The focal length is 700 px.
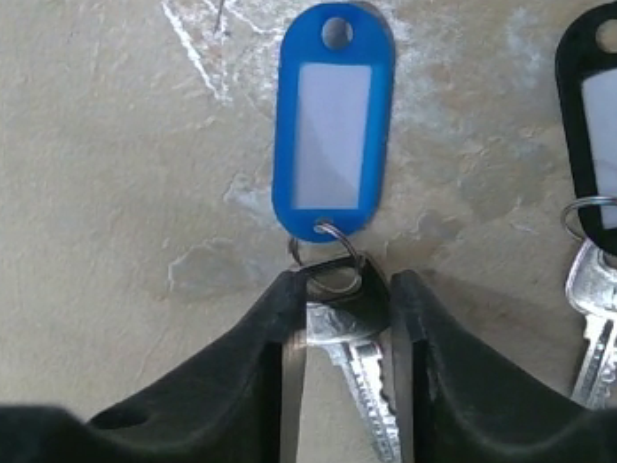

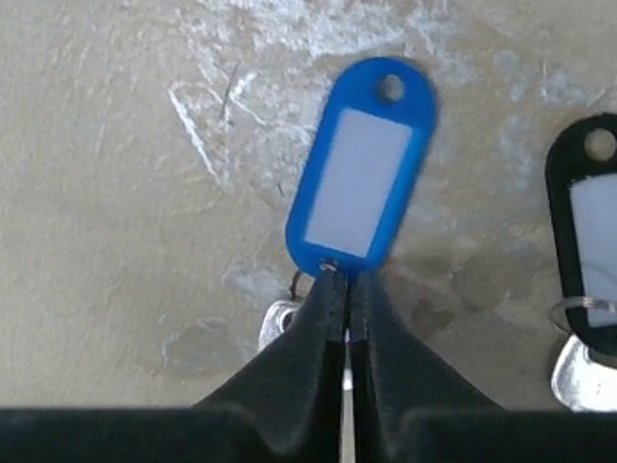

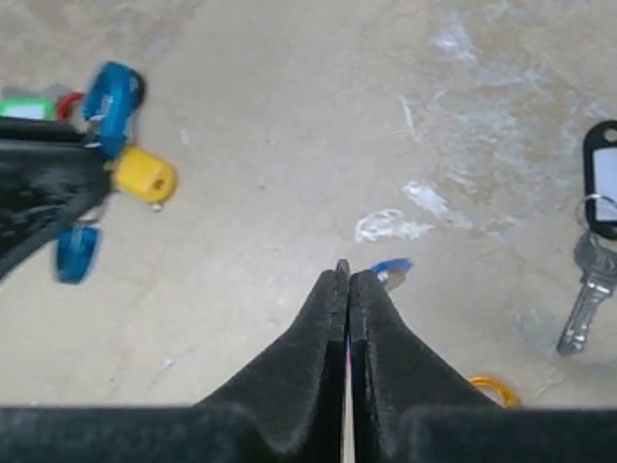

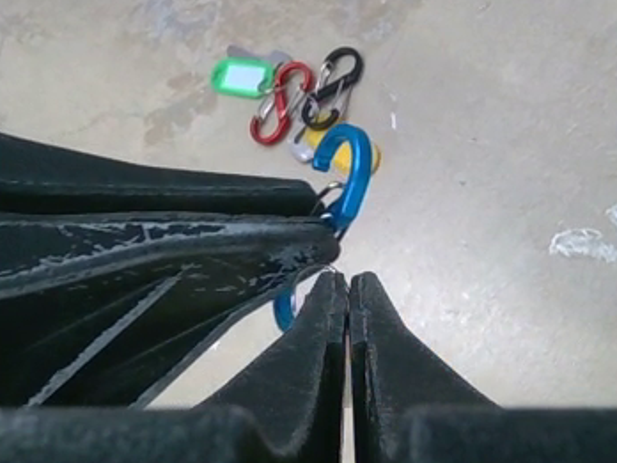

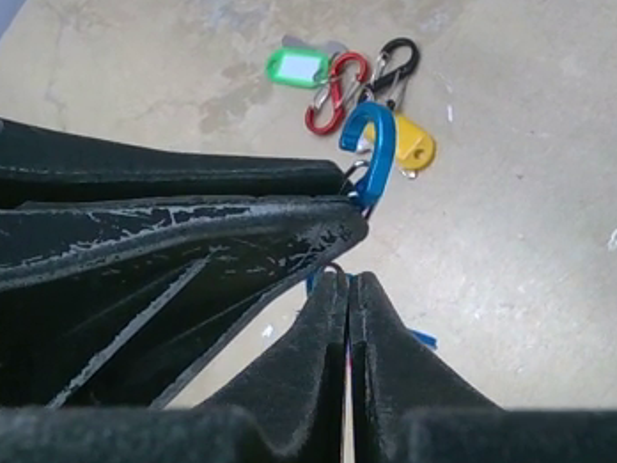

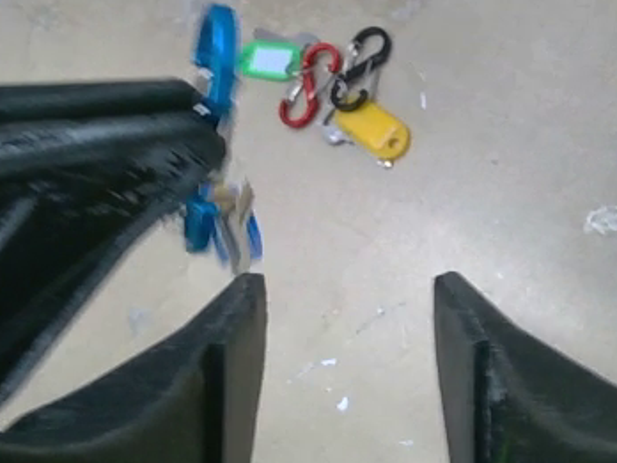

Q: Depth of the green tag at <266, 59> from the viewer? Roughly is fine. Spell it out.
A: forty-two centimetres
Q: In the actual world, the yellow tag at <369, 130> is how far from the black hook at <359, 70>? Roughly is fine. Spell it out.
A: four centimetres
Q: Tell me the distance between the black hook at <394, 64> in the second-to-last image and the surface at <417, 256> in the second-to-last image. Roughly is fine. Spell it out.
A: eleven centimetres
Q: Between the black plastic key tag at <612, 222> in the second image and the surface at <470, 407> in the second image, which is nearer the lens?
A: the surface at <470, 407> in the second image
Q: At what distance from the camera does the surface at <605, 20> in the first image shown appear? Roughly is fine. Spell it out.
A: twelve centimetres
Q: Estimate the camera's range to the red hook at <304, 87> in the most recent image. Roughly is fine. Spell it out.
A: thirty-nine centimetres
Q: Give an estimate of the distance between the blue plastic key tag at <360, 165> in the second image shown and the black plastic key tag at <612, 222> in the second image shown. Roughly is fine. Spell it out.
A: five centimetres
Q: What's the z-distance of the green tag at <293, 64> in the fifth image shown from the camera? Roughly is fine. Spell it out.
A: forty-two centimetres
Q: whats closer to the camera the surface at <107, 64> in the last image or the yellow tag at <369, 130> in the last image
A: the yellow tag at <369, 130> in the last image
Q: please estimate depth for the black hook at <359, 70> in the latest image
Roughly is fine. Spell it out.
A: thirty-seven centimetres
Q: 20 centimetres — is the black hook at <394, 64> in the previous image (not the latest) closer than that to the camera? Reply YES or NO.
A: NO
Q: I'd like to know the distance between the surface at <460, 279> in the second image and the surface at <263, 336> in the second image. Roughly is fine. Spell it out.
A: five centimetres
